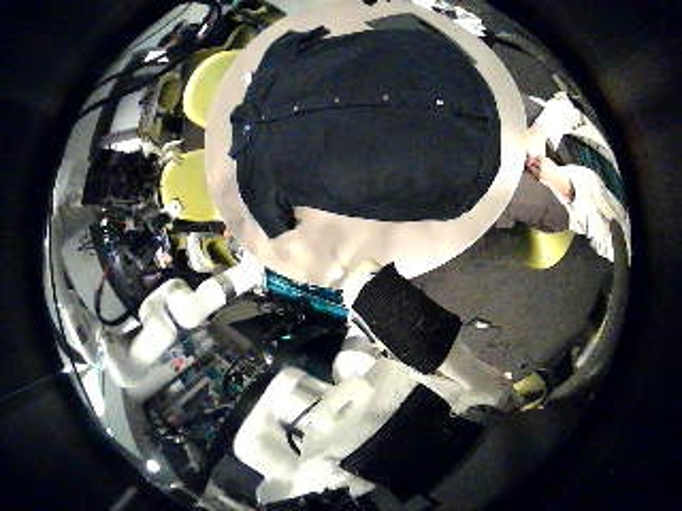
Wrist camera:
**Question:** what is distance of the surface at (393, 239) to the camera
[mm]
**Answer:** 285

**Question:** In this picture, how far from the camera is the round table at (374, 252), in mm?
**Answer:** 308

